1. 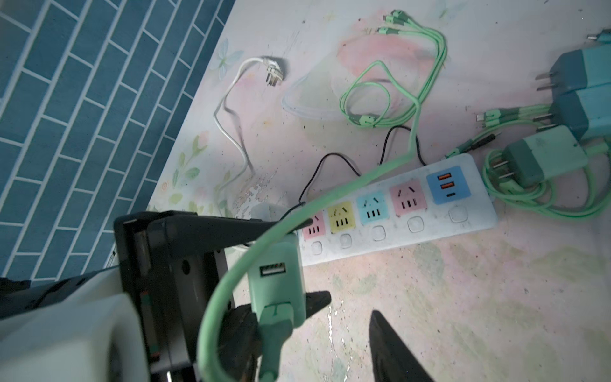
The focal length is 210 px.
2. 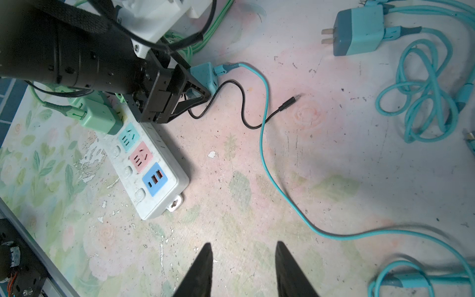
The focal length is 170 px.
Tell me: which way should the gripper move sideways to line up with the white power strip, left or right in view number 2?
left

